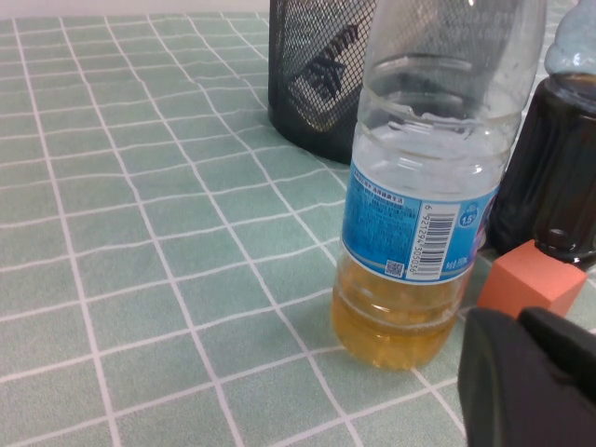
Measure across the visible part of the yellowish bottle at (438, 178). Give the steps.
Physical size: about 6.0 cm
Opposite edges: (350, 164), (498, 189)
Size in the image = sqrt((498 - 350)^2 + (189 - 164)^2) = 150 px
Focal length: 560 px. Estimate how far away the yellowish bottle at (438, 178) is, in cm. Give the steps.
Depth = focal length * physical size / size in the image = 560 * 6.0 / 150 = 22.4 cm
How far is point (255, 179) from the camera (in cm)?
40.9
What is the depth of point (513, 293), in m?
0.296
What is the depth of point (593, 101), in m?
0.293
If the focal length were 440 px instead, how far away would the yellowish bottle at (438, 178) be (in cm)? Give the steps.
Depth = focal length * physical size / size in the image = 440 * 6.0 / 150 = 17.6 cm
